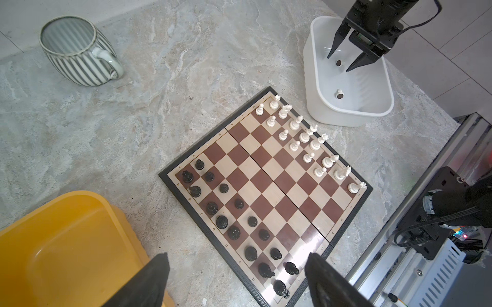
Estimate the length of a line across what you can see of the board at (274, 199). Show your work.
Real size: about 29.0 cm
Opposite edges: (215, 247), (335, 151)
Size in the image = sqrt((335 - 215)^2 + (247 - 151)^2) = 154 px
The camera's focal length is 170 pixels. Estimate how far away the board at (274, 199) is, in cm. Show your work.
Distance from the camera = focal length * real size / size in the image = 170 * 29.0 / 154 = 32.0 cm
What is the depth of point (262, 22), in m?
0.467
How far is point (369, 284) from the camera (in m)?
0.295
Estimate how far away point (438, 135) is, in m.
0.417
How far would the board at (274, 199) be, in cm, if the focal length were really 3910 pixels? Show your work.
Distance from the camera = focal length * real size / size in the image = 3910 * 29.0 / 154 = 736.3 cm
